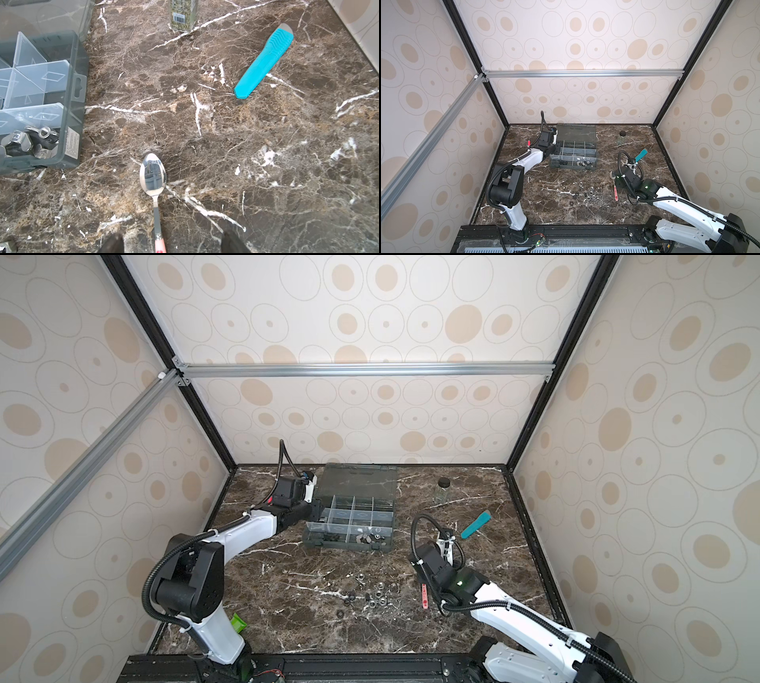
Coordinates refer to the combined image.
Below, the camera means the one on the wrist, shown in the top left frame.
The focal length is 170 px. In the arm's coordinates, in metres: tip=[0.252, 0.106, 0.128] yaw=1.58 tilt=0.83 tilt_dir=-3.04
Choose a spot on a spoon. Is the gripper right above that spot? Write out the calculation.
Spoon: pixel (153, 176)
Spot straight below the gripper: (180, 224)
Offset right in the image: about -0.032 m
Offset up in the image: about 0.052 m
Image right, in the arm's axes = (cos(yaw), sin(yaw)) = (cos(1.58), sin(1.58)) = (-0.009, 1.000)
Image up, in the arm's axes = (-sin(yaw), cos(yaw)) = (-1.000, -0.009)
Move = offset right * image right + offset up * image up = -0.032 * (-0.009, 1.000) + 0.052 * (-1.000, -0.009) = (-0.052, -0.032) m
Goal = tip + move = (0.252, 0.106) + (-0.052, -0.032) = (0.200, 0.074) m
Distance to move = sqrt((-0.052)^2 + (-0.032)^2) = 0.061 m
Lined up (within 0.02 m)? 0.061 >= 0.02, so no
